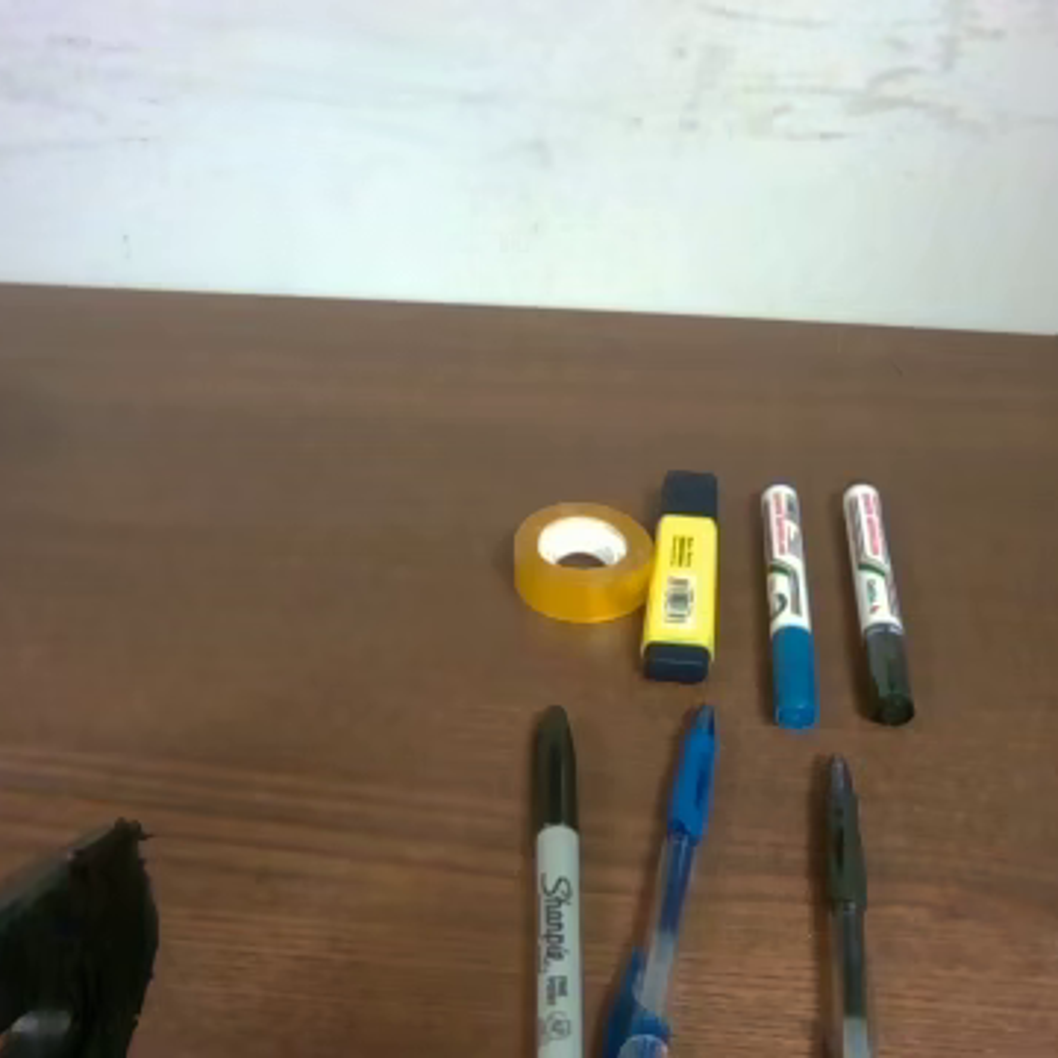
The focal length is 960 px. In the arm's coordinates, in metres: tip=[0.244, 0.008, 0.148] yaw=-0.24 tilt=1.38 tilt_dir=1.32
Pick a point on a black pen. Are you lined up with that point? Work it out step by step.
Black pen: at (844, 809)
Where the gripper would land if it went straight down: below the image
Error right in the image ≈ 0.072 m
Error up in the image ≈ 0.133 m
Image right, in the arm's axes = (cos(yaw), sin(yaw)) = (cos(-0.24), sin(-0.24)) = (0.971, -0.238)
Image up, in the arm's axes = (-sin(yaw), cos(yaw)) = (0.238, 0.971)
Move = error right · image right + error up · image up = 0.072 · (0.971, -0.238) + 0.133 · (0.238, 0.971) = (0.102, 0.112) m
Goal = tip + move = (0.244, 0.008) + (0.102, 0.112) = (0.346, 0.120) m
Length of the move = √(0.102² + 0.112²) = 0.151 m
Lined up (within 0.02 m)? 0.151 ≥ 0.02, so no
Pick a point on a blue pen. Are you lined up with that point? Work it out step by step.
Blue pen: at (786, 571)
Where the gripper would land if it went straight down: below the image
Error right in the image ≈ 0.067 m
Error up in the image ≈ 0.242 m
Image right, in the arm's axes = (cos(yaw), sin(yaw)) = (cos(-0.24), sin(-0.24)) = (0.971, -0.238)
Image up, in the arm's axes = (-sin(yaw), cos(yaw)) = (0.238, 0.971)
Move = error right · image right + error up · image up = 0.067 · (0.971, -0.238) + 0.242 · (0.238, 0.971) = (0.123, 0.219) m
Goal = tip + move = (0.244, 0.008) + (0.123, 0.219) = (0.367, 0.227) m
Length of the move = √(0.123² + 0.219²) = 0.251 m
Lined up (within 0.02 m)? 0.251 ≥ 0.02, so no
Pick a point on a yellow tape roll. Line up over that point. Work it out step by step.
Yellow tape roll: at (583, 598)
Where the gripper would land if it went straight down: below the image
Error right in the image ≈ -0.011 m
Error up in the image ≈ 0.227 m
Image right, in the arm's axes = (cos(yaw), sin(yaw)) = (cos(-0.24), sin(-0.24)) = (0.971, -0.238)
Image up, in the arm's axes = (-sin(yaw), cos(yaw)) = (0.238, 0.971)
Move = error right · image right + error up · image up = -0.011 · (0.971, -0.238) + 0.227 · (0.238, 0.971) = (0.043, 0.223) m
Goal = tip + move = (0.244, 0.008) + (0.043, 0.223) = (0.287, 0.231) m
Length of the move = √(0.043² + 0.223²) = 0.227 m
Already lined up (within 0.02 m)? 0.227 ≥ 0.02, so no
